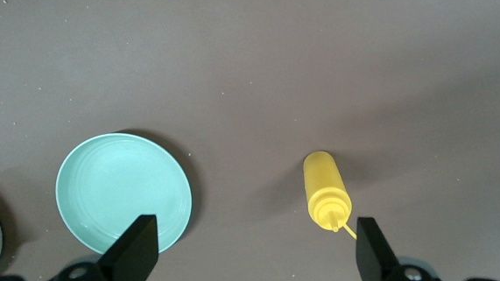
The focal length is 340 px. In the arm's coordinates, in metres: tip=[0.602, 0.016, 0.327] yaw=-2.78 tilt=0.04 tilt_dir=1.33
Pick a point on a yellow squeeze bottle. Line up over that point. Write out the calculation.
Yellow squeeze bottle: at (329, 205)
Spot straight below the gripper: (277, 108)
Error right in the picture ≈ 0.058 m
Error up in the picture ≈ -0.079 m
Picture right, in the arm's axes = (cos(yaw), sin(yaw)) = (cos(-2.78), sin(-2.78)) = (-0.935, -0.354)
Picture up, in the arm's axes = (-sin(yaw), cos(yaw)) = (0.354, -0.935)
Move = error right * picture right + error up * picture up = 0.058 * (-0.935, -0.354) + (-0.079) * (0.354, -0.935) = (-0.082, 0.053) m
Goal = tip + move = (0.602, 0.016) + (-0.082, 0.053) = (0.520, 0.069) m
Distance to move = sqrt((-0.082)^2 + 0.053^2) = 0.098 m
Lined up to begin with (within 0.02 m)? 0.098 >= 0.02, so no
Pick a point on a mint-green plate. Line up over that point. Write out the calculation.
Mint-green plate: at (117, 178)
Spot straight below the gripper: (277, 108)
Error right in the picture ≈ -0.241 m
Error up in the picture ≈ -0.103 m
Picture right, in the arm's axes = (cos(yaw), sin(yaw)) = (cos(-2.78), sin(-2.78)) = (-0.935, -0.354)
Picture up, in the arm's axes = (-sin(yaw), cos(yaw)) = (0.354, -0.935)
Move = error right * picture right + error up * picture up = -0.241 * (-0.935, -0.354) + (-0.103) * (0.354, -0.935) = (0.189, 0.182) m
Goal = tip + move = (0.602, 0.016) + (0.189, 0.182) = (0.791, 0.198) m
Distance to move = sqrt(0.189^2 + 0.182^2) = 0.262 m
Lined up to begin with (within 0.02 m)? 0.262 >= 0.02, so no
